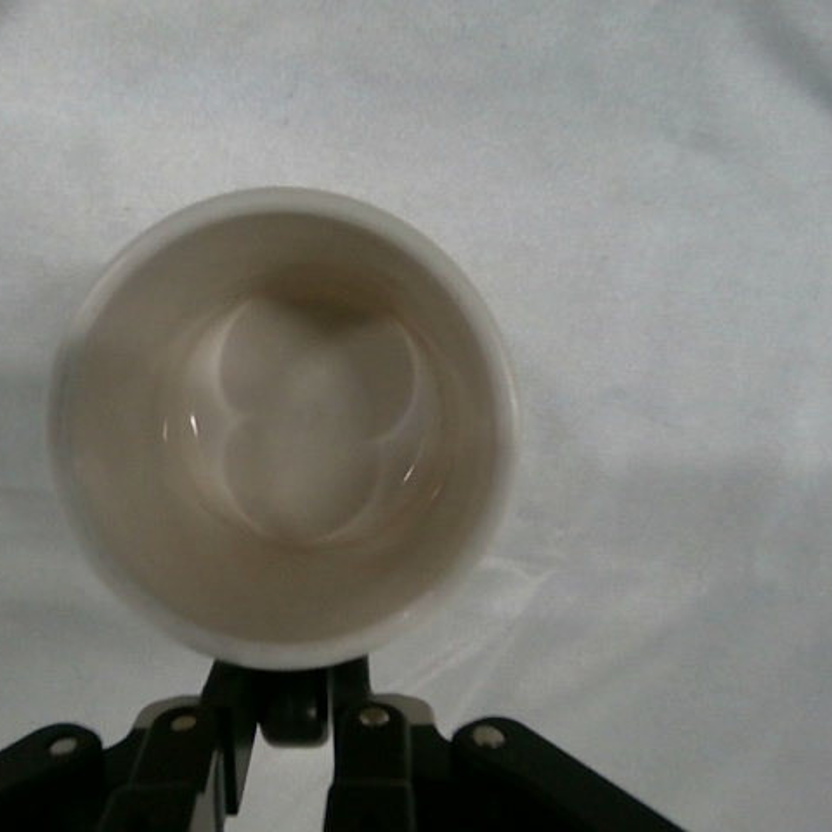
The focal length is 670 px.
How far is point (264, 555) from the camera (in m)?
0.198
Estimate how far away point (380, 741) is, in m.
0.111
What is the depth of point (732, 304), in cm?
22.4
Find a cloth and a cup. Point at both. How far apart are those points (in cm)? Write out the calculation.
Cloth: at (652, 181), depth: about 22.2 cm
Cup: at (283, 406), depth: about 20.8 cm
Difference in the image plane: about 14.3 cm
Depth difference = 22.2 - 20.8 = 1.4 cm
Distance = sqrt(difference in the image plane^2 + depth difference^2) = sqrt(14.3^2 + 1.4^2) = 14.4 cm
